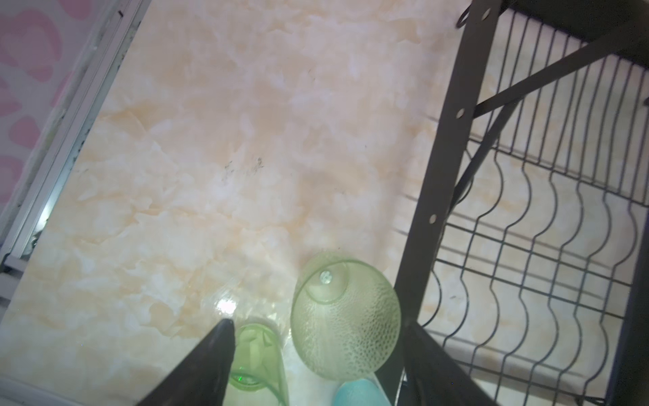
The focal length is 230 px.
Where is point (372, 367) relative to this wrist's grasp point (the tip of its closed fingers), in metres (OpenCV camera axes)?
(0.042, 0.060, 0.069)

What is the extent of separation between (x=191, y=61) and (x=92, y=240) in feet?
0.66

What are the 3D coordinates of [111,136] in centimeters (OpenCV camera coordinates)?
(-21.2, -6.4, 23.4)

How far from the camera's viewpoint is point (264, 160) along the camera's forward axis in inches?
9.78

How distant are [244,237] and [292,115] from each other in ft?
0.44

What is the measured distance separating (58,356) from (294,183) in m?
0.28

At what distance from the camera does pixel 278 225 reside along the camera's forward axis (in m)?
0.25

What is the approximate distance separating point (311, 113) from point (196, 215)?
161 mm

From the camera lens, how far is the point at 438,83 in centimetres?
26.9

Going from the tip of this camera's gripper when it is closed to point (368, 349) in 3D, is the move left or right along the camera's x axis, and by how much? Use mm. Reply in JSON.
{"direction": "right", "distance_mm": 42}

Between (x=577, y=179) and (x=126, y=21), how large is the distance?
0.55 m

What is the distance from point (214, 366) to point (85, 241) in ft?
0.82

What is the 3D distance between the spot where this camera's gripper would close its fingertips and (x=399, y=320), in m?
0.10

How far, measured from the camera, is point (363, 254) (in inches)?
10.10

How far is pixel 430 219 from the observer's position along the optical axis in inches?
8.00

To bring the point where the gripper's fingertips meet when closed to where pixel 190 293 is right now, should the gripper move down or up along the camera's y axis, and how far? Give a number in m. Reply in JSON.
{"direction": "down", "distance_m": 0.038}

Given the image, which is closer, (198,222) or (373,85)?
(198,222)

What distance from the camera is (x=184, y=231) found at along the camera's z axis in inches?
9.39

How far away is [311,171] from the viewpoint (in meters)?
0.25

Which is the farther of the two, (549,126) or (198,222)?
(549,126)

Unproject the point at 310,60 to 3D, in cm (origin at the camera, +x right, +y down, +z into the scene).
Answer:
(-0.6, -15.0, 25.5)

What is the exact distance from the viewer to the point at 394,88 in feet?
0.86

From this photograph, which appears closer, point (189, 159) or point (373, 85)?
point (189, 159)

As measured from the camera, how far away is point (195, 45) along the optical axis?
244mm

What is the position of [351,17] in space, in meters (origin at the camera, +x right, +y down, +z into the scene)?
(0.041, -0.199, 0.260)
